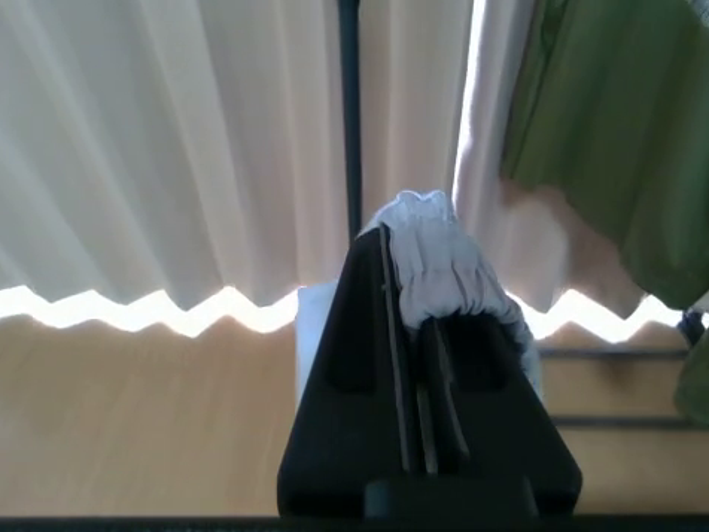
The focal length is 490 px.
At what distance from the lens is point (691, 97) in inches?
20.52

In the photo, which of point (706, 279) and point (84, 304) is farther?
point (84, 304)

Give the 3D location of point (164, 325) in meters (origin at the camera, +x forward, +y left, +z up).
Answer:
(1.205, 0.476, -0.148)

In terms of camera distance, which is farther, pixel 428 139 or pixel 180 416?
pixel 180 416

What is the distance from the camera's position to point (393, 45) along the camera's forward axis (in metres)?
0.723

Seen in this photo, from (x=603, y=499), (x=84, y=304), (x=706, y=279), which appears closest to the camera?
(x=706, y=279)

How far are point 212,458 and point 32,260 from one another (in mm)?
638

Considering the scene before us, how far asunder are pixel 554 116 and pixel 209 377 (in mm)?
877

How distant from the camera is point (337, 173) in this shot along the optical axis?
86.2 cm

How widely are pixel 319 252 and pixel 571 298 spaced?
586mm

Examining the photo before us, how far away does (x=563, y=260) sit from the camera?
38.80 inches

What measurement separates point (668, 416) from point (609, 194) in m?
0.568

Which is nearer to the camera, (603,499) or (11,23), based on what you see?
(11,23)

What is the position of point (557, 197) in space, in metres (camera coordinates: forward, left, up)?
(0.864, -0.368, 0.125)

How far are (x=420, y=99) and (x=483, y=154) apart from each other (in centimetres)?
14.1

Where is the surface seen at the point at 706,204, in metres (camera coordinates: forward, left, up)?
(0.555, -0.416, 0.072)

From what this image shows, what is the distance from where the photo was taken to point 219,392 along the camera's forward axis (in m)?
1.065

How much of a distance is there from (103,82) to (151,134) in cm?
11.1

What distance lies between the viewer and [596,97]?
64.3cm

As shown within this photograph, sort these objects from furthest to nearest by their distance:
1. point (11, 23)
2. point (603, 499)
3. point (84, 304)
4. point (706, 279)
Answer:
point (84, 304) → point (603, 499) → point (11, 23) → point (706, 279)

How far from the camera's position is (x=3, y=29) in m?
0.737

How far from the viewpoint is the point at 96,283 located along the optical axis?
1.164 m

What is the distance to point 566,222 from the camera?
91.2 centimetres
